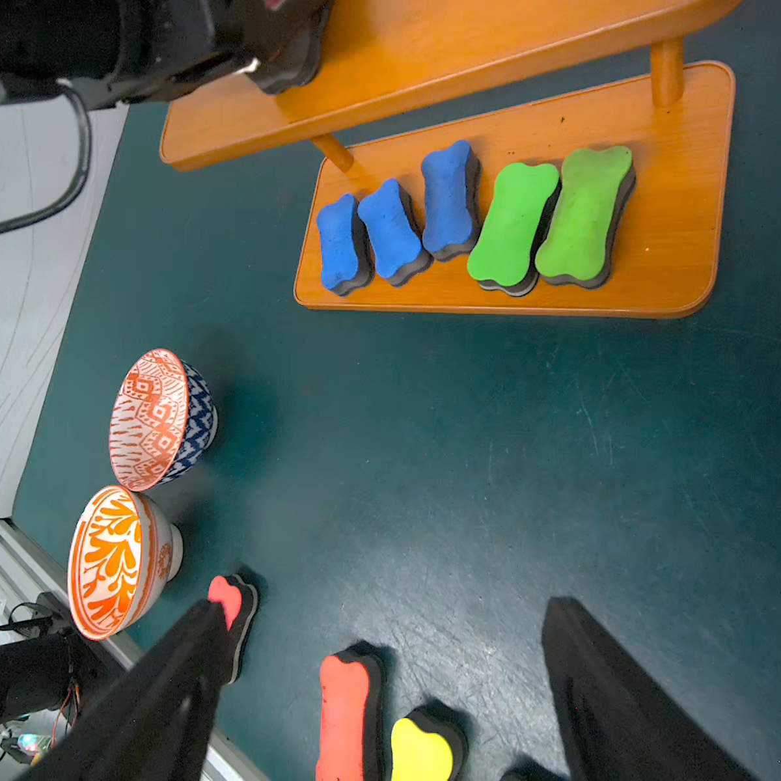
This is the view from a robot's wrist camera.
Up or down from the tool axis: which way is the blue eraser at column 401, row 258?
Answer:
The gripper should go up.
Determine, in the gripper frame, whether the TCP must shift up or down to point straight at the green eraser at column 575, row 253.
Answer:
It's up.
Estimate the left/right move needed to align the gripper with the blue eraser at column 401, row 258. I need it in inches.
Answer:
I'd say 0.6 in to the right.
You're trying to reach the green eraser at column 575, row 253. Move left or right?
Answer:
For the green eraser at column 575, row 253, it's right.
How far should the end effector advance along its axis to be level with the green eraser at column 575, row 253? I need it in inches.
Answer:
It's 7.3 in.
